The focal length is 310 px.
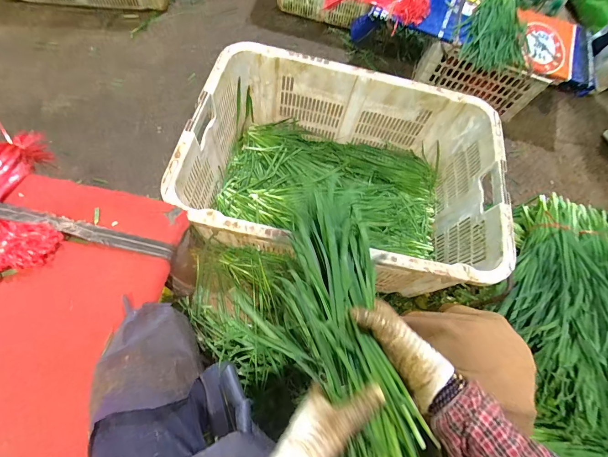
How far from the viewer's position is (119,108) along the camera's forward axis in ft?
3.504

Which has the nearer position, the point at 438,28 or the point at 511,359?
the point at 511,359

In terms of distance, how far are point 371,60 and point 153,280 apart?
1.237 meters

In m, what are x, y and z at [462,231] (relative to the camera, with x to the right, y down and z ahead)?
(0.388, 0.006, 0.751)

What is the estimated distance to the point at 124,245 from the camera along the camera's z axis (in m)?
0.479

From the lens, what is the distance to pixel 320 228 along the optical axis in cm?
43.3

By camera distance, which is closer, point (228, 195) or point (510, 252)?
point (510, 252)

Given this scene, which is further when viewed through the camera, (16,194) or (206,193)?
(206,193)

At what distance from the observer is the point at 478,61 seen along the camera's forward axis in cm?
103.7

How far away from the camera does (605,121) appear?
1245 mm

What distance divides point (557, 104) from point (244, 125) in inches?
50.36

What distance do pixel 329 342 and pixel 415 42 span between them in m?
1.380

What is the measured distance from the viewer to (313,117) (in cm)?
88.8

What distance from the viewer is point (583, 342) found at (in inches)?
20.70

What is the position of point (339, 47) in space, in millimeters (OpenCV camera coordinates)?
(153, -778, 1322)

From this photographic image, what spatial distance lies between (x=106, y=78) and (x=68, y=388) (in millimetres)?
1119

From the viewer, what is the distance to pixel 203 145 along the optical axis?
2.246 ft

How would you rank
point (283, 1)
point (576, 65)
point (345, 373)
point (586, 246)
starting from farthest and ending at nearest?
1. point (283, 1)
2. point (576, 65)
3. point (586, 246)
4. point (345, 373)

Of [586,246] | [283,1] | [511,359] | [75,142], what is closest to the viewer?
[511,359]

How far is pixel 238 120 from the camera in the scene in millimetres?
859

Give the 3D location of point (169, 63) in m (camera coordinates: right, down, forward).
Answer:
(-0.504, -0.615, 1.146)

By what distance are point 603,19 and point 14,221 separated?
2.190 metres

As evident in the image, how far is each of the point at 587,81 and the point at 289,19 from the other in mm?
1169
